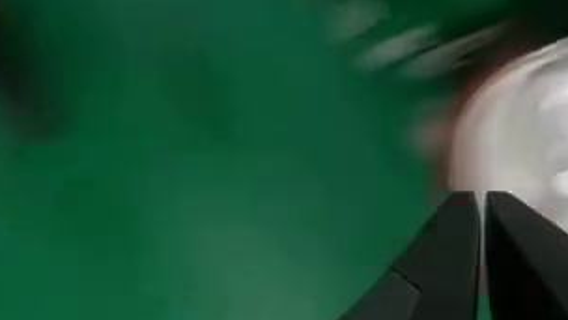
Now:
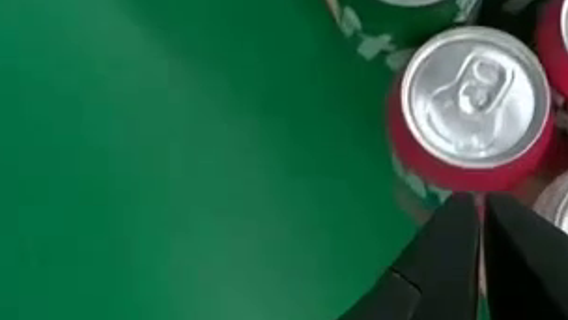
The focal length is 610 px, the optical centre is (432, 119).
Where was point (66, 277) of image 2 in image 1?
out of view
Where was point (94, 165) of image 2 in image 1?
[40, 255]
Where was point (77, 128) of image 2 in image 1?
[11, 209]
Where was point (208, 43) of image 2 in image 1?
[164, 72]
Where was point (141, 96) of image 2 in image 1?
[87, 154]
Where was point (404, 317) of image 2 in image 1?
on the gripper
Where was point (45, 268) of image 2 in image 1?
out of view
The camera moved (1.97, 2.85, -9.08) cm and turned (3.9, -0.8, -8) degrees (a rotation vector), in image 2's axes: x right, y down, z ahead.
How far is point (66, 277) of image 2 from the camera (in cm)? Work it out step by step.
In image 1: out of view, so can't triangulate
Depth ≈ 35.1 cm
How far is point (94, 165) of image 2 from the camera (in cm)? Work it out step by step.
In image 1: (40, 255)
Lens distortion: small
Corrected for the turn = (40, 255) rotated by (-3.9, 0.8, 8) degrees = (28, 242)
Shift in y = 242 − 165 = 77 px
Pixels from centre = 242 − 119 = 123 px
Depth = (focal length × move down − pixels from centre × move ahead) / shift = (610 × 2.85 − 123 × (-9.08)) / 77 = (1738.5 − (-1116.84)) / 77 = 2855.34 / 77 = 37.1 cm
